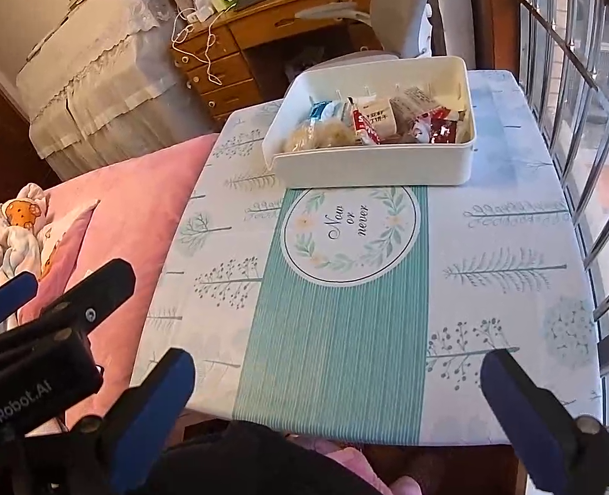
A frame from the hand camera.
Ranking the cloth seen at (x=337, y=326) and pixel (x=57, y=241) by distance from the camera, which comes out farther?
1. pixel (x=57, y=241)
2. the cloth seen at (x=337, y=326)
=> 1
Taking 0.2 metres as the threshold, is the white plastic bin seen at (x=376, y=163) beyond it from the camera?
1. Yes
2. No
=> 1
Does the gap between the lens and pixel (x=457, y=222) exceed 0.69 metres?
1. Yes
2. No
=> 2
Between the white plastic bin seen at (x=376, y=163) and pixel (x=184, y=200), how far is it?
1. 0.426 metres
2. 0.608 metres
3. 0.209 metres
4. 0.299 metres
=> 2
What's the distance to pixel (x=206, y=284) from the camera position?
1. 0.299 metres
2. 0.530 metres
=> 2
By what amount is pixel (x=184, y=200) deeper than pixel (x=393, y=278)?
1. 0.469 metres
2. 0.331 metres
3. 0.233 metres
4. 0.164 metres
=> 1
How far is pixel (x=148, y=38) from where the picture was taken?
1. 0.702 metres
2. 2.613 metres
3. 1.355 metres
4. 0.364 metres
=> 3
